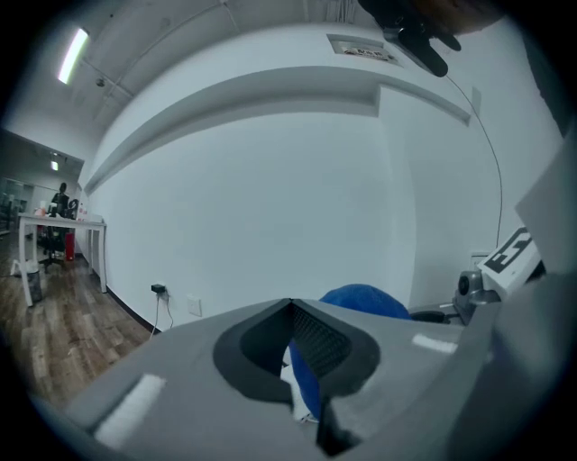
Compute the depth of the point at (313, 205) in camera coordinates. 0.488 m
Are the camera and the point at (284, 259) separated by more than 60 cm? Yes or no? no
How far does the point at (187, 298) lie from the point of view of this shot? 0.519 m
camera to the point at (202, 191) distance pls 0.555 m
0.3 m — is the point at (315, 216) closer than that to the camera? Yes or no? no
